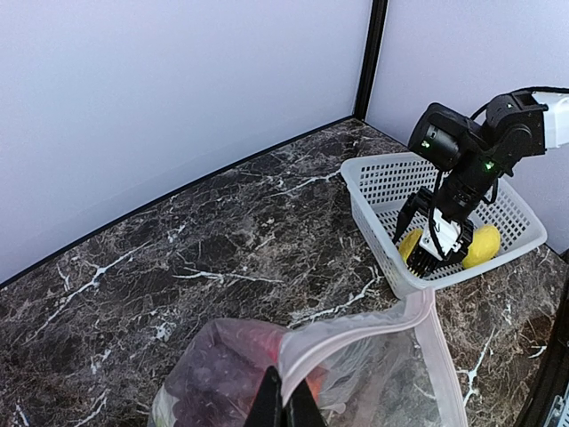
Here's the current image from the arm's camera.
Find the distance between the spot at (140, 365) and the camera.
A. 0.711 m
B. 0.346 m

B. 0.346 m

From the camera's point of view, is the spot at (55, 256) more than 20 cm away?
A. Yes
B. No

A. Yes

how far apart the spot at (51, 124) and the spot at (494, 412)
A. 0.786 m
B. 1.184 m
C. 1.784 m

A. 0.786 m

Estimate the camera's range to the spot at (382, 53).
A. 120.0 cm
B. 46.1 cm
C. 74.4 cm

C. 74.4 cm

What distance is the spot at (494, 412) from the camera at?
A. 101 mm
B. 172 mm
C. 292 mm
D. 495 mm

C. 292 mm

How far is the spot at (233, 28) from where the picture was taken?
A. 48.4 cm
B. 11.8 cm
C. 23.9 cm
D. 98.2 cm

A. 48.4 cm

